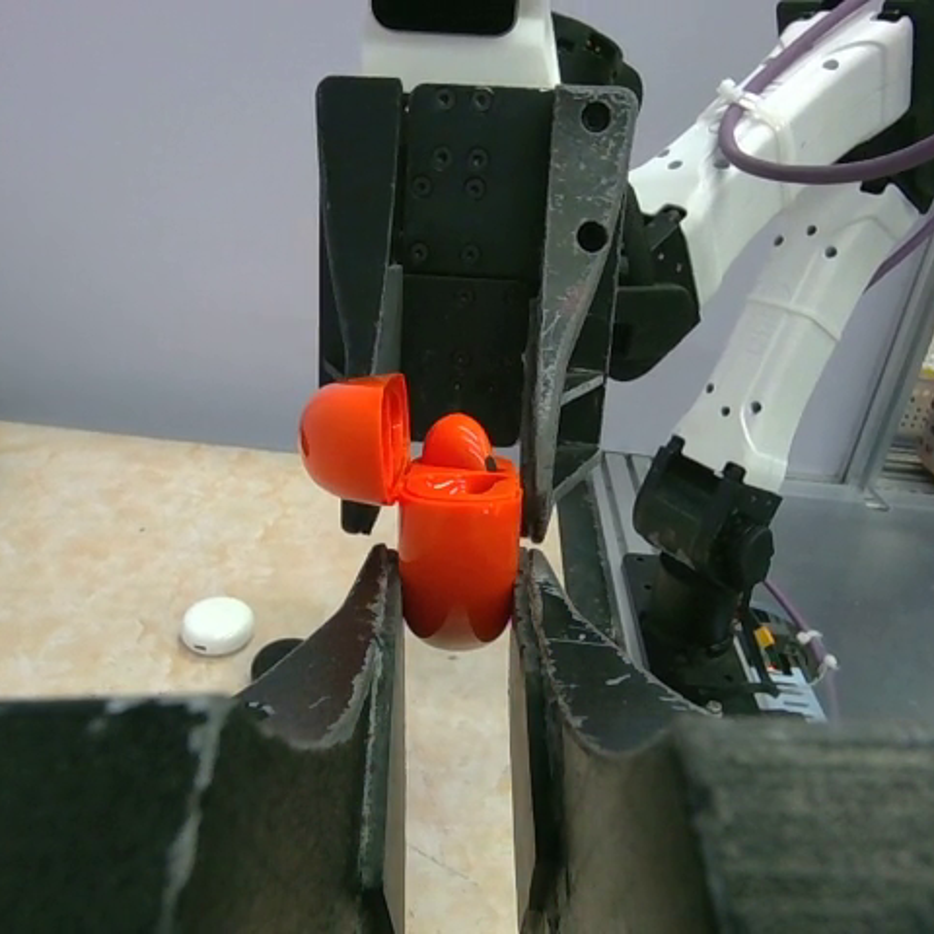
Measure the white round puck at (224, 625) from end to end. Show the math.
Real size ≈ 4.6 cm
Opposite edges: (183, 625), (253, 625)
Size in the image = 253 − 183 = 70 px
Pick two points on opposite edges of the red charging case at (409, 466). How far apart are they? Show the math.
Real size ≈ 4.6 cm
Opposite edges: (352, 379), (509, 618)
Size in the image = √((509 − 352)² + (618 − 379)²) = 286 px
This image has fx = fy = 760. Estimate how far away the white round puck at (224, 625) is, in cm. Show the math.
Distance = focal length × real size ÷ size in the image = 760 × 4.6 ÷ 70 = 49.9 cm
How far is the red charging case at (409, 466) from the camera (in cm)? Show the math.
Distance = focal length × real size ÷ size in the image = 760 × 4.6 ÷ 286 = 12.2 cm
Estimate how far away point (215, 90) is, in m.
0.706
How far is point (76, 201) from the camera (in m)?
0.759
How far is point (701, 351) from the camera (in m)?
0.792
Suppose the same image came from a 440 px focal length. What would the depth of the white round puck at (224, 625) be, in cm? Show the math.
Distance = focal length × real size ÷ size in the image = 440 × 4.6 ÷ 70 = 28.9 cm
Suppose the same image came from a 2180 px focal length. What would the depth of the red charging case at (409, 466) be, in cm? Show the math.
Distance = focal length × real size ÷ size in the image = 2180 × 4.6 ÷ 286 = 35.1 cm
